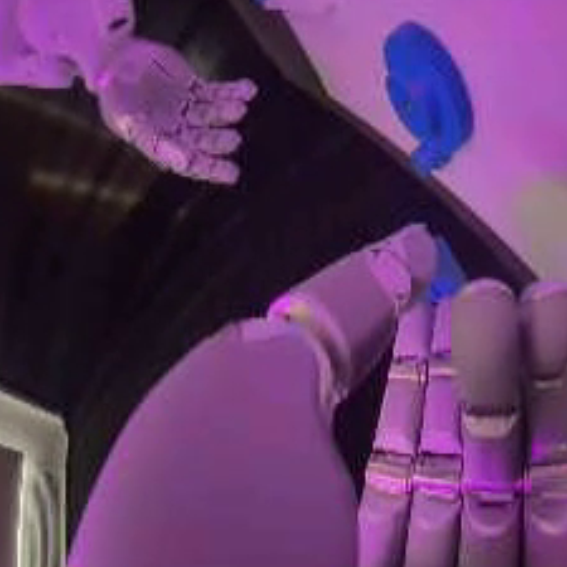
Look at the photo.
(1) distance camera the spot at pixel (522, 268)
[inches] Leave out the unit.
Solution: 7.2
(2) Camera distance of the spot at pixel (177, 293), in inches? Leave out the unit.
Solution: 51.5
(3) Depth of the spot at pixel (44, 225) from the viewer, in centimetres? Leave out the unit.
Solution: 128.5
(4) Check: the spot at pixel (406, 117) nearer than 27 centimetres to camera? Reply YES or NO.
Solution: YES.
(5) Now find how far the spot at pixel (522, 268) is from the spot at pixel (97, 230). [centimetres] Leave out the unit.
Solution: 152.9
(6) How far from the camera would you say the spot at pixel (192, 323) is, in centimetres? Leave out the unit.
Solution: 114.9
